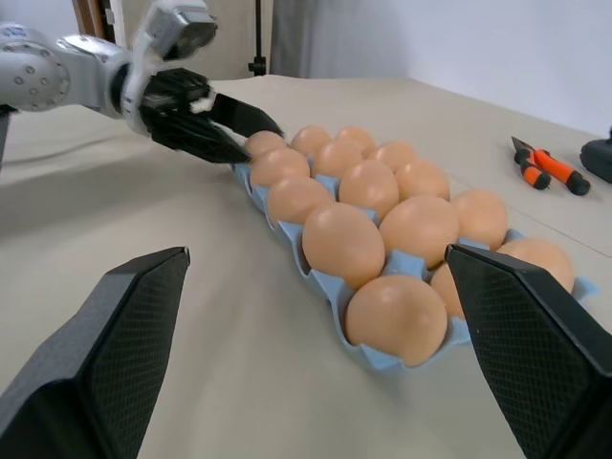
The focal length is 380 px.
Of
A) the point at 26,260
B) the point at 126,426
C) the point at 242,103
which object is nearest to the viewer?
the point at 126,426

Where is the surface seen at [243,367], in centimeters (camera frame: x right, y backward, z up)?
(-2.7, -17.7, -6.5)

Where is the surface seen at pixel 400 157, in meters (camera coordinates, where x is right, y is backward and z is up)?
(0.081, -0.312, 0.058)

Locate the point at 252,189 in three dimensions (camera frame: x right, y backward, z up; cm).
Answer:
(-3.6, -28.8, 2.9)

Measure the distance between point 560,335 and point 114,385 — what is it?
0.241 feet

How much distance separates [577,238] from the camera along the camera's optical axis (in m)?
0.314

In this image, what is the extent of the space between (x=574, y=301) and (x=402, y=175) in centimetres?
21.8

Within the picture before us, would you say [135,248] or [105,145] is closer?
[135,248]

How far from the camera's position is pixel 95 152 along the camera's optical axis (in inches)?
14.68

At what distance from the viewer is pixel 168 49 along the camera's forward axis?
0.280 metres

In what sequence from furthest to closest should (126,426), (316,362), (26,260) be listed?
(26,260) → (316,362) → (126,426)

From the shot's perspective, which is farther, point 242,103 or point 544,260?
point 242,103

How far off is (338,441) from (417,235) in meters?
0.117

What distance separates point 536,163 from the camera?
1.480ft

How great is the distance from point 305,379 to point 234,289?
0.234ft

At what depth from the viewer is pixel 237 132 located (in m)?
0.358

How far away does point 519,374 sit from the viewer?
0.235 ft

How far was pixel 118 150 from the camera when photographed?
380 millimetres

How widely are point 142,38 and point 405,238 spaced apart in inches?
9.57

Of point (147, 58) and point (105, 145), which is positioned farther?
point (105, 145)

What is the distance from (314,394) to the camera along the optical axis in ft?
0.555

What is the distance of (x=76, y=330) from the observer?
6.2cm

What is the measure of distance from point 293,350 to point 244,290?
5.1 cm
